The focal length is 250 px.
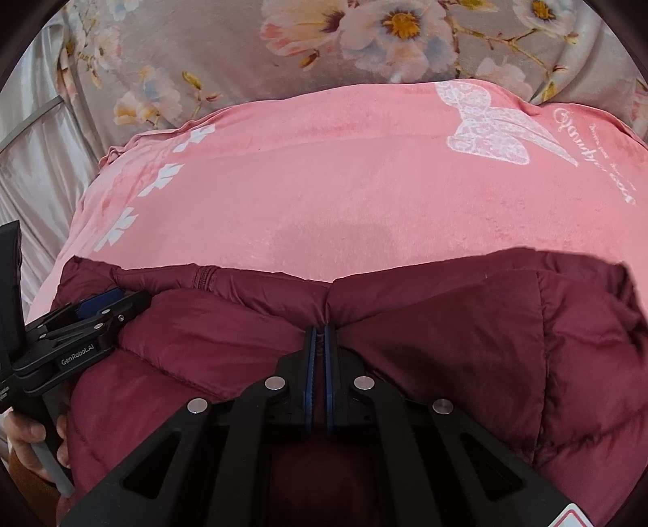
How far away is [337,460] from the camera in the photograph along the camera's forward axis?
6.7 cm

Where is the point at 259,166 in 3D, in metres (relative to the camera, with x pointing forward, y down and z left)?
(0.319, -0.147, 0.091)

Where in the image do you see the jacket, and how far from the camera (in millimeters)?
(466, 324), 87 millimeters

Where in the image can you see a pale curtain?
(37,170)

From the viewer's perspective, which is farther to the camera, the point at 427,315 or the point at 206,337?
the point at 206,337

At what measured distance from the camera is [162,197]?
35.6cm

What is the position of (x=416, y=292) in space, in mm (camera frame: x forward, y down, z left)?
(115, 10, -44)

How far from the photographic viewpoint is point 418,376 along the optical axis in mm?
85

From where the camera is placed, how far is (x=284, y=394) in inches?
2.88

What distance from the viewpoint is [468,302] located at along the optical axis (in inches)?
3.73

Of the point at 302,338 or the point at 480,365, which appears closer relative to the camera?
the point at 480,365

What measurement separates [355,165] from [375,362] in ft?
0.71

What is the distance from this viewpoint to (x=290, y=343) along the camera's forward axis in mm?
121

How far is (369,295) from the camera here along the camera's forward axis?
0.399 feet

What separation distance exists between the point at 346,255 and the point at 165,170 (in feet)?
1.63

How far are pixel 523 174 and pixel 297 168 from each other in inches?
10.09

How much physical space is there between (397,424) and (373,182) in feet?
0.68

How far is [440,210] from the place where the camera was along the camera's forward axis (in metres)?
0.18

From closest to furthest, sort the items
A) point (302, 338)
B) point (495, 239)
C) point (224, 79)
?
point (302, 338), point (495, 239), point (224, 79)
